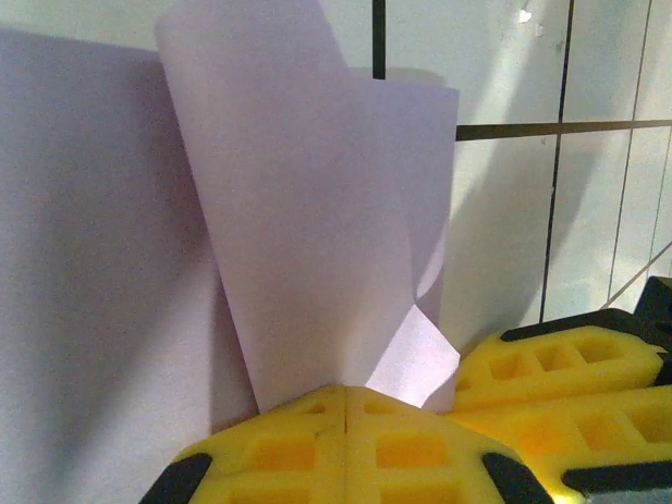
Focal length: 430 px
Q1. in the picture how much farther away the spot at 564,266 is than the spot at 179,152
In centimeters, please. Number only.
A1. 12.3

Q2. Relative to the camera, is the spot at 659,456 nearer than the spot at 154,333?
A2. no

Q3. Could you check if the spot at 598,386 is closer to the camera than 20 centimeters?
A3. yes

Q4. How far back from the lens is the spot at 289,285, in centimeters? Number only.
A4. 7.8

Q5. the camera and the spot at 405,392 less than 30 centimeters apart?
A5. yes

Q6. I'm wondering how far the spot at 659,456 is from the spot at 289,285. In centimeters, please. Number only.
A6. 8.1

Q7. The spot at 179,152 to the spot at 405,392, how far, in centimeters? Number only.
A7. 8.0

